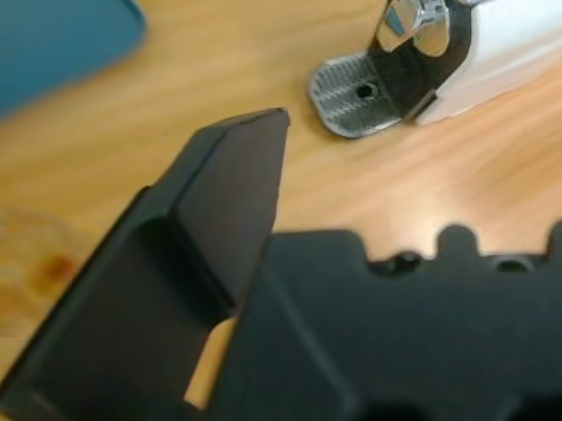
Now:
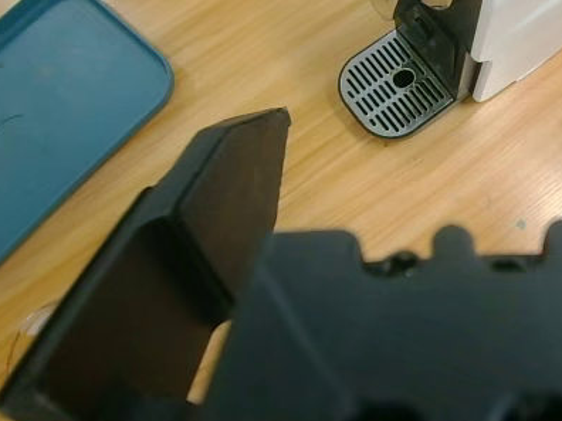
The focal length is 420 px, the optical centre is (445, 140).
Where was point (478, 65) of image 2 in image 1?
[434, 99]
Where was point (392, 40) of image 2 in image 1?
[362, 59]
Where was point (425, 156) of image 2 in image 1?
[365, 159]
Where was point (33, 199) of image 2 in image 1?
out of view
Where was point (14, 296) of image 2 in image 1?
out of view
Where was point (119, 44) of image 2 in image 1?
out of view
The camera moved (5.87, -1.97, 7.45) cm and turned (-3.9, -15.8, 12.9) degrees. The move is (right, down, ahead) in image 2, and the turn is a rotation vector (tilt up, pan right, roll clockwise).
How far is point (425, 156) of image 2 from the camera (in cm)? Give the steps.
Same point in image 1: (365, 159)
Lens distortion: small
With the camera's turn undone = (365, 159) rotated by (3.9, 15.8, -12.9) degrees = (484, 135)
Disparity in x = 484 − 425 = 59 px
Pixels from centre = 484 − 445 = 39 px
Depth = (focal length × move right − pixels from centre × move ahead) ÷ disparity = (420 × 5.87 − 39 × 7.45) ÷ 59 = (2465.4 − 290.55) ÷ 59 = 2174.85 ÷ 59 = 36.9 cm
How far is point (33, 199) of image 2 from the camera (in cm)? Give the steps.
Same point in image 1: out of view, so can't triangulate
Depth by eye ≈ 33.4 cm
